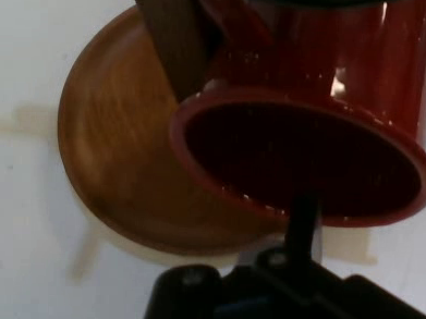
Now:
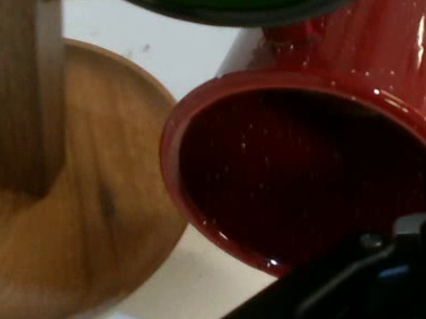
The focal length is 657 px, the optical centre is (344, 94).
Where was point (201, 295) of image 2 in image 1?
hidden
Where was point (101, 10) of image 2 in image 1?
out of view
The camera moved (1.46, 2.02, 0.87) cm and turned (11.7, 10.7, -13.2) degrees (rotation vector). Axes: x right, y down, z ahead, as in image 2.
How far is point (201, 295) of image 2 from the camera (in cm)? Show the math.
Same point in image 1: hidden, so can't triangulate
Estimated depth ≈ 30.3 cm
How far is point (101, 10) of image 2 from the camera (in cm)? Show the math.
Same point in image 1: out of view, so can't triangulate
Estimated depth ≈ 39.0 cm
